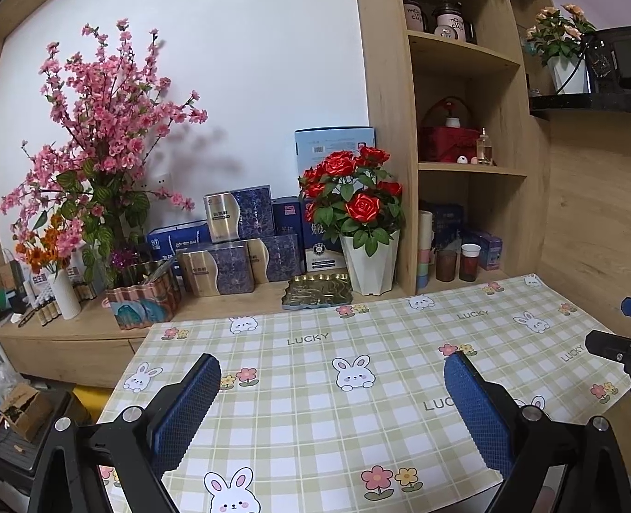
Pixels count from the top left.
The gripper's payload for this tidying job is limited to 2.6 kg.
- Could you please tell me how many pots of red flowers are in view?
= One
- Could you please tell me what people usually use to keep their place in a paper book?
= A bookmark
- What's the depth to the point at (108,341)? Answer in inches. Just the number.
= 28.6
- Which one is closer up, the point at (125,68) or the point at (400,437)?
= point at (400,437)
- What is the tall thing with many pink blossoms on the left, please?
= An artificial-looking flower arrangement
- Can you measure the point at (400,437) to the green checked tablecloth seen at (314,383)? Answer in inches. Just the number.
= 7.4
- How far is the green checked tablecloth seen at (314,383) from me, looking through this camera? Answer in inches. Just the number.
= 19.0
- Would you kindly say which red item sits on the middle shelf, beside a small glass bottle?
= A red bag or basket
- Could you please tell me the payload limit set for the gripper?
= 2.6 kg
